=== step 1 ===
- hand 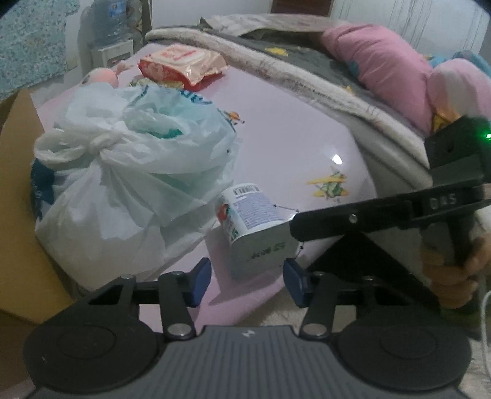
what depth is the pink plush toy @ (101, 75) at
~29.2 cm.
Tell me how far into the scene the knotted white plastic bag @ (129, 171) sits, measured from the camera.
~15.1 cm.
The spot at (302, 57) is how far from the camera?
~50.9 cm.
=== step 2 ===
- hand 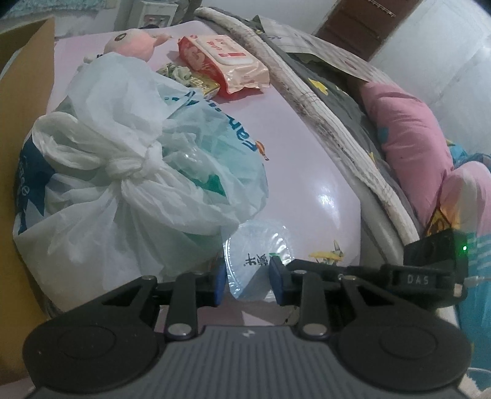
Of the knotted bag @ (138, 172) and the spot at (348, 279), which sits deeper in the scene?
The knotted bag @ (138, 172).
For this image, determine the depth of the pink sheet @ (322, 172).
~35.6 cm.
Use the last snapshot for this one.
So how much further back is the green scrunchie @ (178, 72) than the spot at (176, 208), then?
~12.1 cm.
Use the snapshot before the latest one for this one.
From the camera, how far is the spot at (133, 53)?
~121.0 cm.
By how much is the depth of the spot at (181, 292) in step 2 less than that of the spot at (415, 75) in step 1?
25.6 cm.
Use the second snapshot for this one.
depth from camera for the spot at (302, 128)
~39.2 cm.
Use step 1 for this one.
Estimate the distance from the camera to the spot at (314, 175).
~28.0 cm.
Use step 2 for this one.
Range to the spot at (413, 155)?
~42.5 cm.
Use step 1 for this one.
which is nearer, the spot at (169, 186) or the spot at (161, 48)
The spot at (169, 186).
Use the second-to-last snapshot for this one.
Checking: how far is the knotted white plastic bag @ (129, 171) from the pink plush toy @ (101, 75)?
~30.4 cm.
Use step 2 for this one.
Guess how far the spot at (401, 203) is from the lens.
~39.1 cm.
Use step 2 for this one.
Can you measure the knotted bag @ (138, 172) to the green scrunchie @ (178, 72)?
~20.4 cm.
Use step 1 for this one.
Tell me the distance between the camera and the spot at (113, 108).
~15.3 cm.
